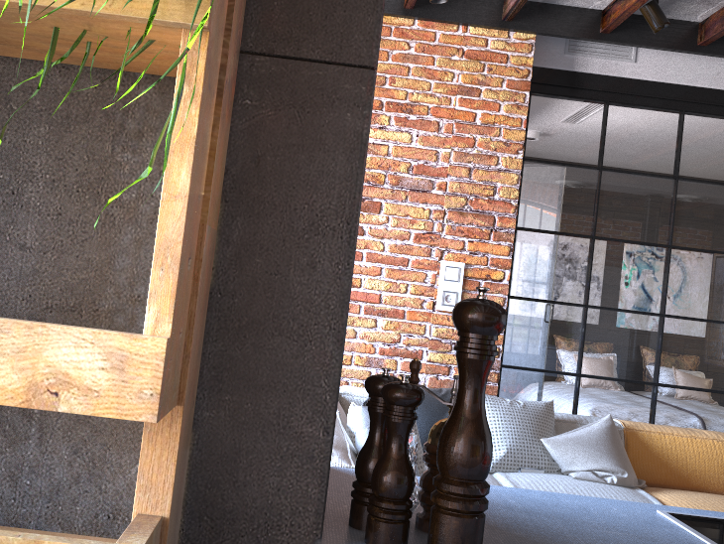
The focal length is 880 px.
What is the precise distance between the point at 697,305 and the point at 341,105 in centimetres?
436

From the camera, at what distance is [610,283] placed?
15.9ft

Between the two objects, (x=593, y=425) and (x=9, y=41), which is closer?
(x=9, y=41)

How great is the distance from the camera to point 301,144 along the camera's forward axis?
932 mm

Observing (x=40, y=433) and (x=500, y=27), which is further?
(x=500, y=27)

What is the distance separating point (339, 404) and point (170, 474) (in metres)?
3.19

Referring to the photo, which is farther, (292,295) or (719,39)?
(719,39)

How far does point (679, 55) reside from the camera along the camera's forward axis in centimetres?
486

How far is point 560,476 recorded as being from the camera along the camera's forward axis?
12.7 feet

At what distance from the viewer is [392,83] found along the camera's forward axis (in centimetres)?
458

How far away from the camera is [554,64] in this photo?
4813 millimetres

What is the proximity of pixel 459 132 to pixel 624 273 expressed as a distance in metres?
1.20

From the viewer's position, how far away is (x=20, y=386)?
0.70 m

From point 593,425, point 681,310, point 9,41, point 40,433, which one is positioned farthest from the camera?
point 681,310

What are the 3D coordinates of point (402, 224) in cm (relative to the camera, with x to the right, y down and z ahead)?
(21, -24, 457)

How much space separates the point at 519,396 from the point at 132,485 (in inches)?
160

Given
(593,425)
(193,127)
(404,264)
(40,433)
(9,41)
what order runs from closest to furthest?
1. (193,127)
2. (9,41)
3. (40,433)
4. (593,425)
5. (404,264)

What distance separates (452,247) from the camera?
4.58 meters

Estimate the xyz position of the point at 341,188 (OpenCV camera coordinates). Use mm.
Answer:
(-22, -89, 933)

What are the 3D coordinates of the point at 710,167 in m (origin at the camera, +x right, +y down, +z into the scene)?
(1.91, -0.57, 4.89)

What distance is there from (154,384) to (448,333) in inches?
154

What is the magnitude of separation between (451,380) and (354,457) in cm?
191

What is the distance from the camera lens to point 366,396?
4.22 m
